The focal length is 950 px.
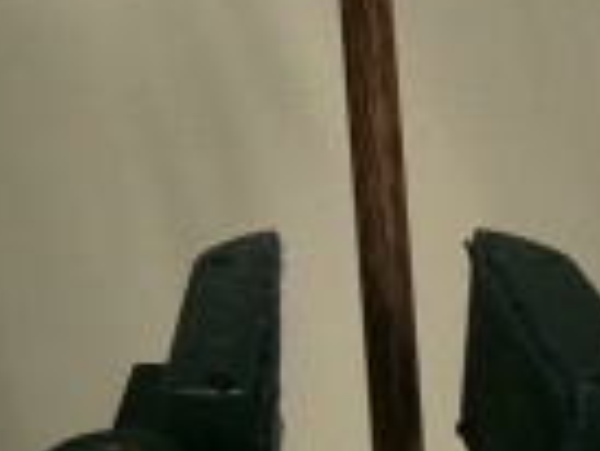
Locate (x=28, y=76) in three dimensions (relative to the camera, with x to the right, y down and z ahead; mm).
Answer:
(-65, -35, 227)

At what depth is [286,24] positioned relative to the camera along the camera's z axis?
0.772 ft

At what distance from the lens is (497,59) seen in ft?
0.78

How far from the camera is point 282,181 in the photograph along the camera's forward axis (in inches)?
8.90

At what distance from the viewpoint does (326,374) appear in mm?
217

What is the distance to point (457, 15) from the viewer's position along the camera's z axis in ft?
0.78

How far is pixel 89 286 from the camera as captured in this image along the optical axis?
8.56 inches

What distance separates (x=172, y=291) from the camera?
8.61 inches

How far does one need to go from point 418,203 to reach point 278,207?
0.109 ft

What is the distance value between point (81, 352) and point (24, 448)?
0.02 m

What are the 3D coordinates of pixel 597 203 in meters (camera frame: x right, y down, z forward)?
(0.072, -0.005, 0.230)

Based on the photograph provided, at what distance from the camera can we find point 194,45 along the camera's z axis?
232 millimetres

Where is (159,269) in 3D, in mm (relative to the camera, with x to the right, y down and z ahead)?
(-32, 10, 219)

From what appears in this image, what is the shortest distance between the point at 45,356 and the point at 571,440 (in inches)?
6.28

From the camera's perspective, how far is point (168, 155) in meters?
0.23
